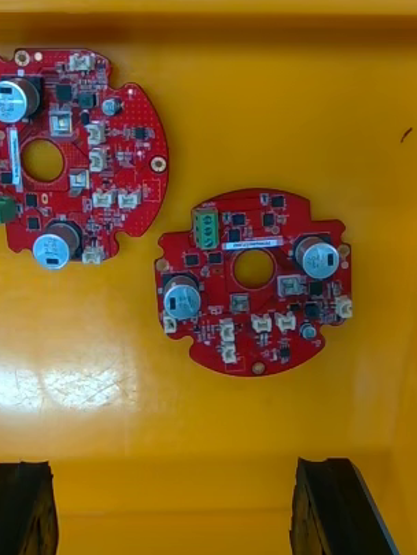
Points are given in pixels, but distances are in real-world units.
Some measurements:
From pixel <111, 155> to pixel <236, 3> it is 9 cm.
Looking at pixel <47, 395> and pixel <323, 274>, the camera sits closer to pixel <323, 274>.
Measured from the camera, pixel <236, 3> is 15 cm away.
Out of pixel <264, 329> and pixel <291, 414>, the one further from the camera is pixel <291, 414>.
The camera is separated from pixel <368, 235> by 26 cm.
